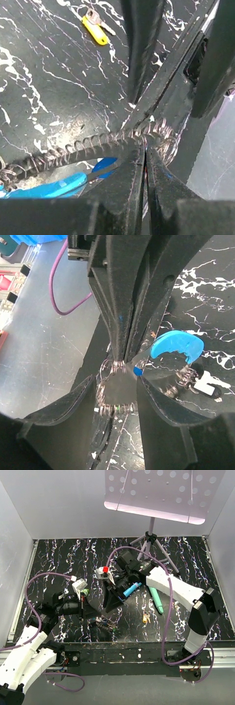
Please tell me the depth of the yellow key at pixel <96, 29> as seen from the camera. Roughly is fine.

Approx. 40 cm

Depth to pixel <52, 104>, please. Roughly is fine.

Approx. 34 cm

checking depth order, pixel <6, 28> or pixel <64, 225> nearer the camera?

Pixel <64, 225>

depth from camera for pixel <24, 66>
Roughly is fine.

Approx. 33 cm

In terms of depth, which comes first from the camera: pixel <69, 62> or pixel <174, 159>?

Pixel <69, 62>

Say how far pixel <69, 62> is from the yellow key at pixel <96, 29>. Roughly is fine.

Approx. 7 cm

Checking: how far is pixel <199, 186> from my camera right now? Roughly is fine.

Approx. 45 cm

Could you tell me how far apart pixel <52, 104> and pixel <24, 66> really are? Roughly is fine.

Approx. 6 cm

